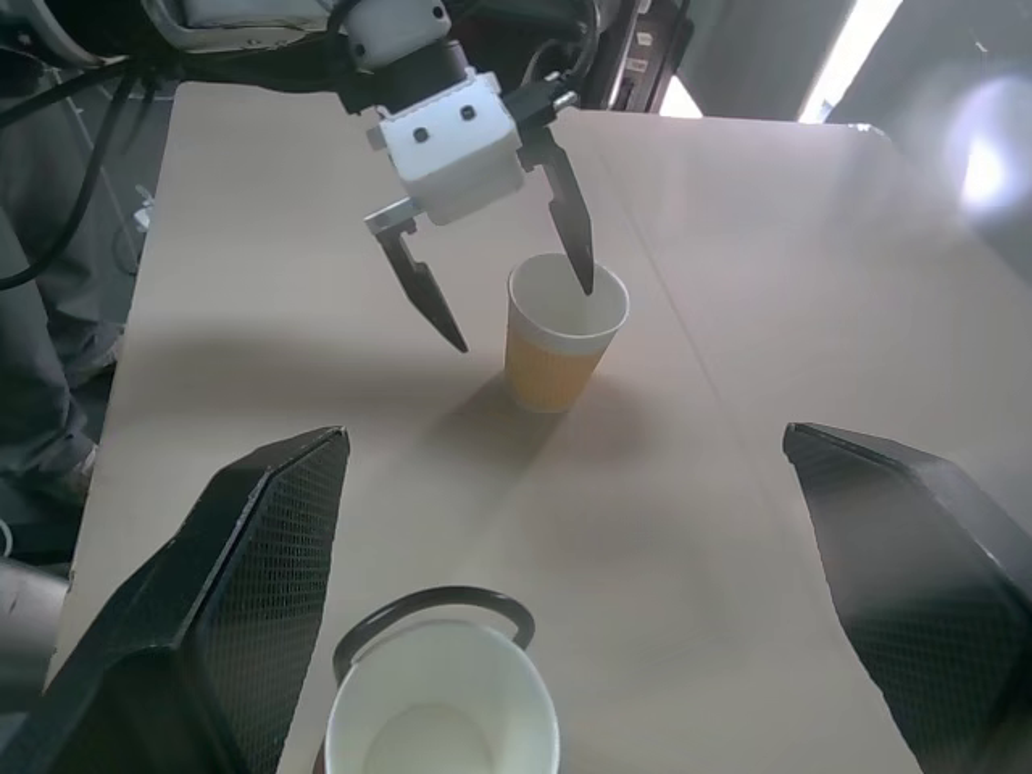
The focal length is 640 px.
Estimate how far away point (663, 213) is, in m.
0.576
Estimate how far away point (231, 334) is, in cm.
41.3
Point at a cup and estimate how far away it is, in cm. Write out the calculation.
Pixel: (539, 378)
Edges: (508, 331), (612, 335)
Size in the image = sqrt((612 - 508)^2 + (335 - 331)^2) = 104 px
Physical size ≈ 6.1 cm
Depth = focal length * physical size / size in the image = 640 * 6.1 / 104 = 37.5 cm
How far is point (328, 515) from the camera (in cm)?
9.3
